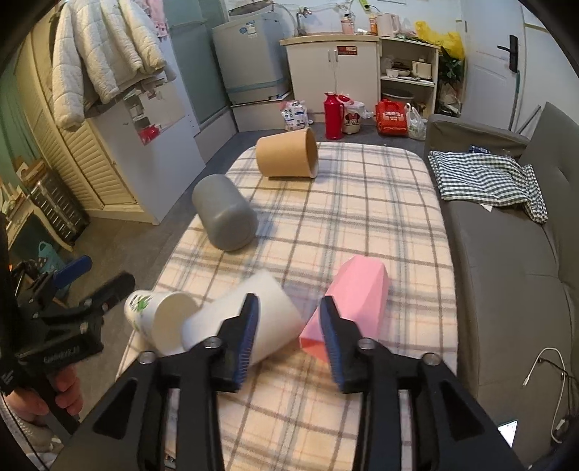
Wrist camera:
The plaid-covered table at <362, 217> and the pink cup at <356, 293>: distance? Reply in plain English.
The vector from the plaid-covered table at <362, 217> to the pink cup at <356, 293> has a length of 0.152 m.
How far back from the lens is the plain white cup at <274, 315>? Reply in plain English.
The camera sees the plain white cup at <274, 315> at a depth of 0.169 m.
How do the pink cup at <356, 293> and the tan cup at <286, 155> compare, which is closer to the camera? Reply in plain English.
Depth-wise, of the pink cup at <356, 293> and the tan cup at <286, 155>, the nearer is the pink cup.
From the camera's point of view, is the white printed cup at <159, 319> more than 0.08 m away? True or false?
True.
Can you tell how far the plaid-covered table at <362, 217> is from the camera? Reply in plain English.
From the viewpoint of this photo, the plaid-covered table at <362, 217> is 0.302 m away.
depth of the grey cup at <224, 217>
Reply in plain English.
The grey cup at <224, 217> appears at a camera distance of 0.255 m.
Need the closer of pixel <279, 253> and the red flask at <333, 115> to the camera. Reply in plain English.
For pixel <279, 253> versus the red flask at <333, 115>, closer to the camera is pixel <279, 253>.
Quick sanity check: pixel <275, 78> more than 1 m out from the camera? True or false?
True.
